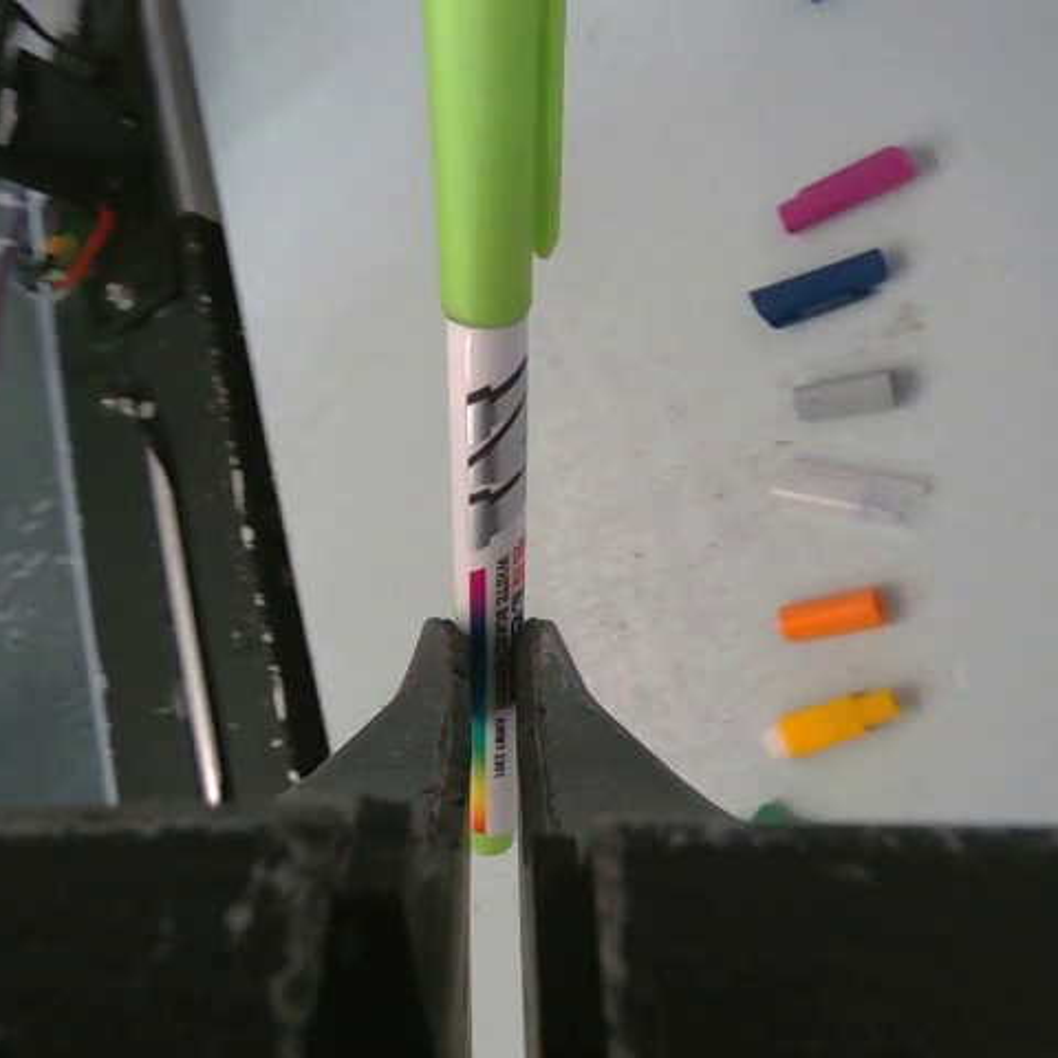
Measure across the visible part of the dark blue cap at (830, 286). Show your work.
Actual span ≈ 4.0 cm
Opposite edges: (757, 312), (886, 268)
Span in pixels = sqrt((886 - 757)^2 + (312 - 268)^2) = 136 px
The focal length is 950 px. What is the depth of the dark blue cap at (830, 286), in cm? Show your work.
Distance from the camera = focal length * actual span / span in pixels = 950 * 4.0 / 136 = 27.9 cm
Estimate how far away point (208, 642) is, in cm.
44.7
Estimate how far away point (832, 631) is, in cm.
29.1
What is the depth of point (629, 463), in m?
0.34
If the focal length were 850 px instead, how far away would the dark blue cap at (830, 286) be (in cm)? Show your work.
Distance from the camera = focal length * actual span / span in pixels = 850 * 4.0 / 136 = 25.0 cm
